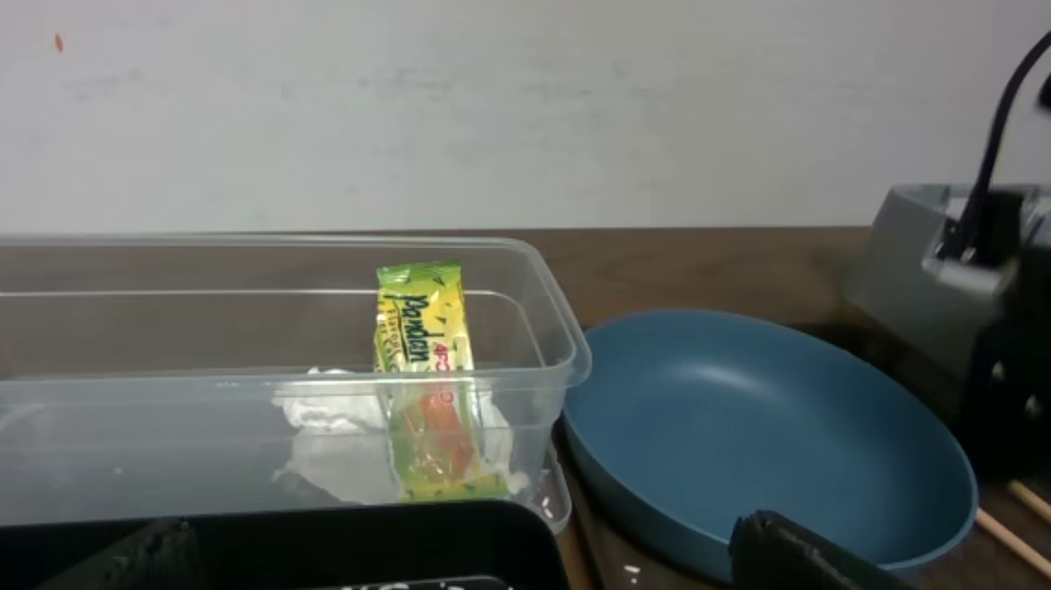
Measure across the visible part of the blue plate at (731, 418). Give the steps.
True size ≈ 19.3 cm
Edges: (572, 445), (957, 445)
Apparent size = 957 - 572 = 385 px
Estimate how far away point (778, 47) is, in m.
0.579
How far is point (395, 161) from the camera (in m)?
0.574
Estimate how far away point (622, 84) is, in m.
0.573
